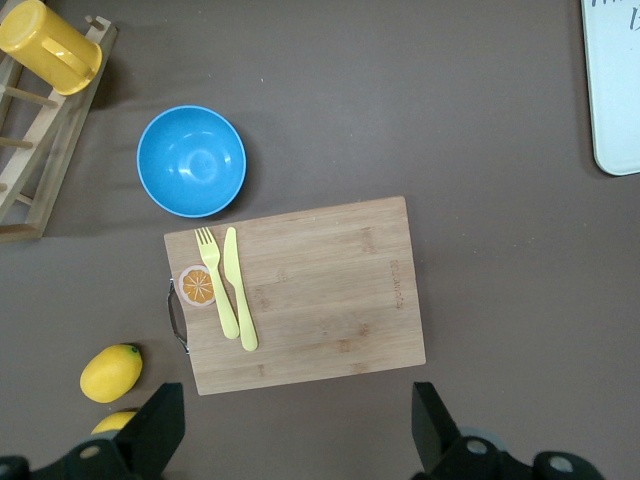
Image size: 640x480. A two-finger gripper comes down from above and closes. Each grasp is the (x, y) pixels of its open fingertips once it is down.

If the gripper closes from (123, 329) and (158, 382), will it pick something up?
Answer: No

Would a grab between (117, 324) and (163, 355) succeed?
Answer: No

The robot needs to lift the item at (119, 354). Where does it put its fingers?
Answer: [[95, 347], [136, 393]]

